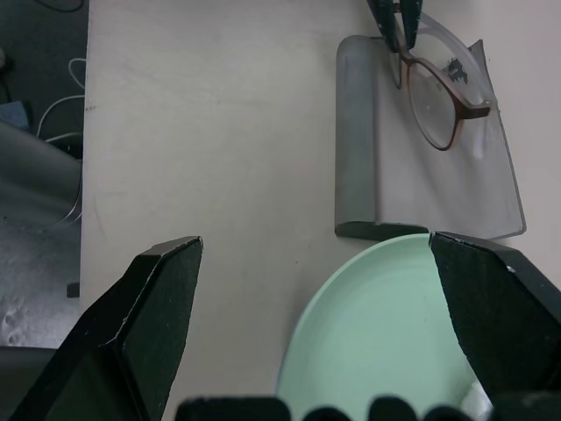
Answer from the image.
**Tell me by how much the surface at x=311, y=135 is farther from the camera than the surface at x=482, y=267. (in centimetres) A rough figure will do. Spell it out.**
fourteen centimetres

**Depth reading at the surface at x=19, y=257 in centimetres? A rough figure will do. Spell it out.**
eighty centimetres

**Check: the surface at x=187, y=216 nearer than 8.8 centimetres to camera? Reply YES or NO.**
NO

